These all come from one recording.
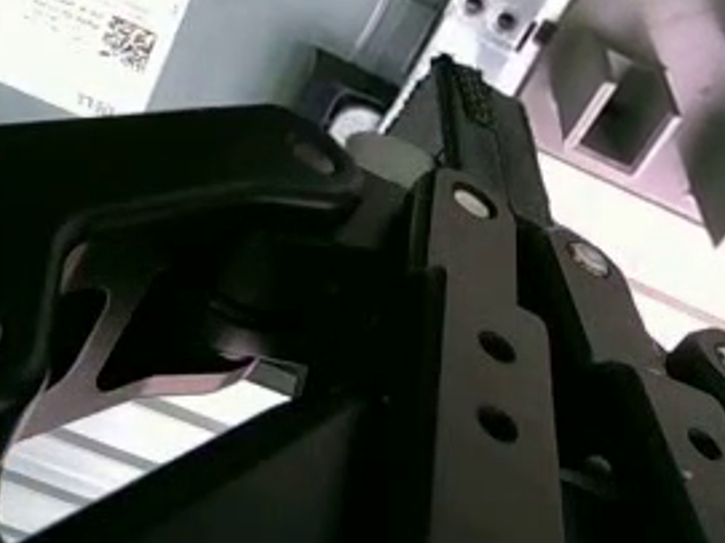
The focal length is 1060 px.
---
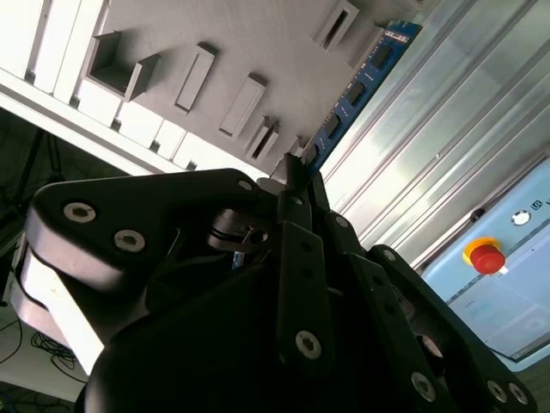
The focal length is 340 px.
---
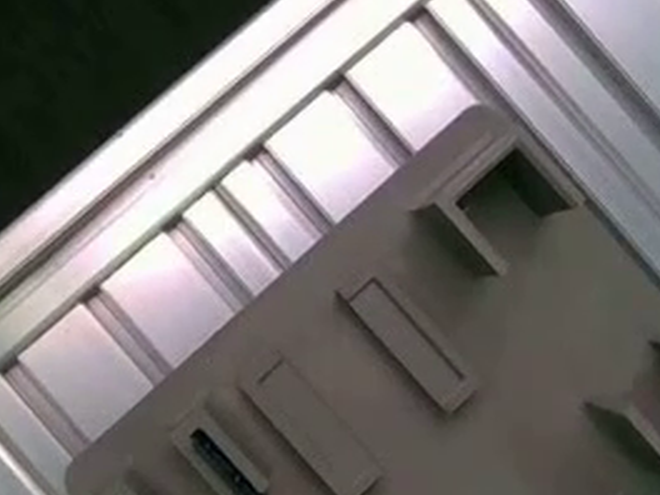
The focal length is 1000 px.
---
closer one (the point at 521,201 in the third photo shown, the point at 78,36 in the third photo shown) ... point at 521,201 in the third photo shown
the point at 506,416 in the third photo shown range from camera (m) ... 0.36
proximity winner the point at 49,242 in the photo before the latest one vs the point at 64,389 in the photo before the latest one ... point at 49,242 in the photo before the latest one
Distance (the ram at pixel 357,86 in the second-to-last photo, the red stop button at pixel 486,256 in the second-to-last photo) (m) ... 0.26
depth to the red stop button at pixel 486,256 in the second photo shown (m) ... 0.33
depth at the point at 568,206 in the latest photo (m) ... 0.33
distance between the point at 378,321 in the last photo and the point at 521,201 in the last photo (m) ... 0.07
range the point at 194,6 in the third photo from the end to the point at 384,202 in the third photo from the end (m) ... 0.10
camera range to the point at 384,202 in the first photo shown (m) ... 0.13
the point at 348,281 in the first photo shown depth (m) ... 0.11
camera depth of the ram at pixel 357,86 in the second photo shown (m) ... 0.16
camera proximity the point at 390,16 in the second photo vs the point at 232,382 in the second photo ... point at 232,382 in the second photo
